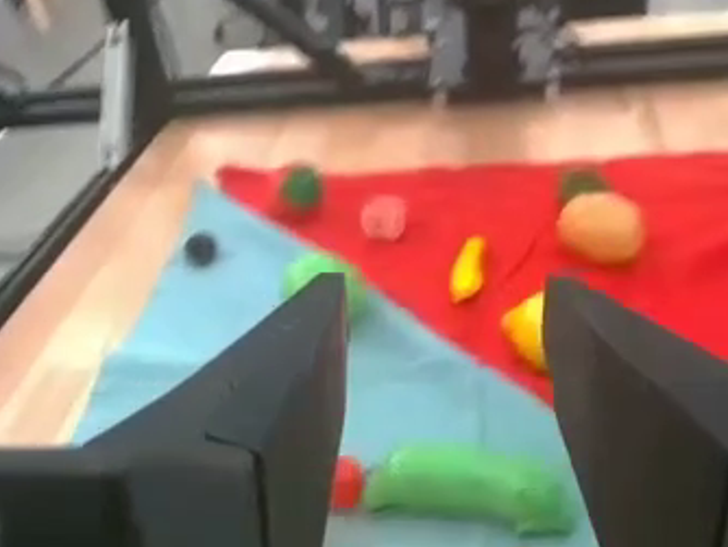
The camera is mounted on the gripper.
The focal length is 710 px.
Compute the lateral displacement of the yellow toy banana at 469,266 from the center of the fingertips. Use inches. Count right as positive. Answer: 1.8
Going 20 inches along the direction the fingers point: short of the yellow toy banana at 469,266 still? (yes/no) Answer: No
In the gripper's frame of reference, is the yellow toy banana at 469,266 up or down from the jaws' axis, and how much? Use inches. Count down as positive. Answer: 5.5
